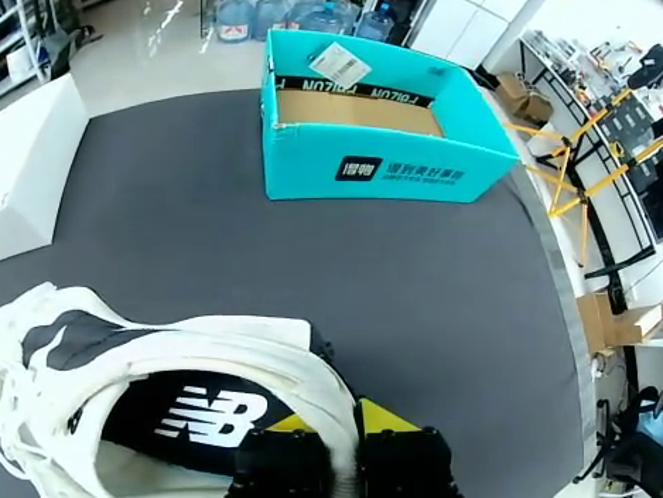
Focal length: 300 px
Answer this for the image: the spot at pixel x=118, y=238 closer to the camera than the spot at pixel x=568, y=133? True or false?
true
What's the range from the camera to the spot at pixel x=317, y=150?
Its depth is about 0.362 meters.
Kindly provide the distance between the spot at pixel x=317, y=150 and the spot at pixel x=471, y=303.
approx 0.346 meters
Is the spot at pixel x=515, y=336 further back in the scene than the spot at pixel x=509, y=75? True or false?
false
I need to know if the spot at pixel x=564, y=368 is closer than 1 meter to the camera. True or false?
true
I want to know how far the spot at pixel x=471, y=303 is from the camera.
Estimated at 0.458 meters.
